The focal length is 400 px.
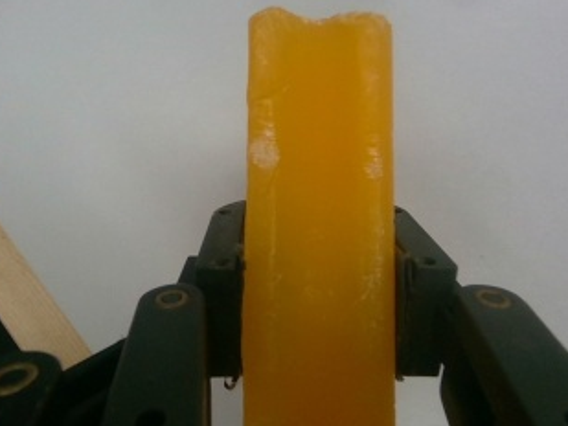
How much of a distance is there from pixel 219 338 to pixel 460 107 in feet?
0.57

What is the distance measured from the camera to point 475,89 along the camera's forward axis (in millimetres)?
201

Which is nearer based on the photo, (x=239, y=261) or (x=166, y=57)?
(x=239, y=261)

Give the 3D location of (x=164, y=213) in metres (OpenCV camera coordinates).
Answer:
(-0.057, 0.000, 0.188)

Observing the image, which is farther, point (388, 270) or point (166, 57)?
point (166, 57)

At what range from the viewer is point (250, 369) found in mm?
80

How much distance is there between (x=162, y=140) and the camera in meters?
0.20

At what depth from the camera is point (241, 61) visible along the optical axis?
20.4 centimetres

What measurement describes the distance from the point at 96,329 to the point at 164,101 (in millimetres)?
114

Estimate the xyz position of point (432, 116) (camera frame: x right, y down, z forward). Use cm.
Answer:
(7.3, -4.8, 19.8)

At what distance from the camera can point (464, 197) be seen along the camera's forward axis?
0.623ft

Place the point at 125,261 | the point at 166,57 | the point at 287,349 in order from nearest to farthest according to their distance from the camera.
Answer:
the point at 287,349, the point at 125,261, the point at 166,57

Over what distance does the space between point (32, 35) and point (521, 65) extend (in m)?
0.26

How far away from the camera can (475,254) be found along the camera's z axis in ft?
0.60

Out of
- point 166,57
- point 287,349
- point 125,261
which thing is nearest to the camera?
point 287,349

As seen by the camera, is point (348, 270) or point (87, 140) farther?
point (87, 140)

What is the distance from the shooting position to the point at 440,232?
7.34 inches

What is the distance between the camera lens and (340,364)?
7.9 centimetres

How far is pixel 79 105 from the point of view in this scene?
0.20 metres

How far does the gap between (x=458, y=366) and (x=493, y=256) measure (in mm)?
133

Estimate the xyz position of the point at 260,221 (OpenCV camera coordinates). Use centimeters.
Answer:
(-0.5, 0.2, 8.2)

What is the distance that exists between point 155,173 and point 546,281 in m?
0.19

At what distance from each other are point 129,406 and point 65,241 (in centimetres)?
16.1
